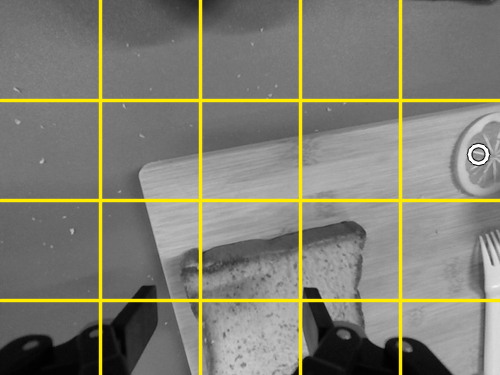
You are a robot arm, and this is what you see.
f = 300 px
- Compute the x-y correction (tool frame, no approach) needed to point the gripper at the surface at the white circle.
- 167 millimeters to the right, 78 millimeters up
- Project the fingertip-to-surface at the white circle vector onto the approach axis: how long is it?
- 50 millimeters
